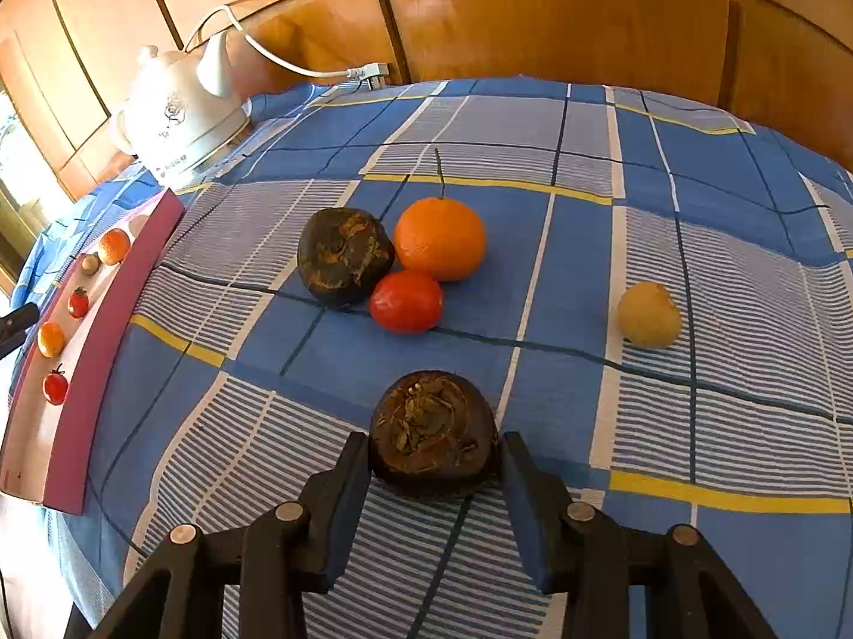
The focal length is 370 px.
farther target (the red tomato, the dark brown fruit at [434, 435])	the red tomato
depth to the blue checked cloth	111 mm
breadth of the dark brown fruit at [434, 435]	41 mm
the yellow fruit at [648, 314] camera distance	123 mm
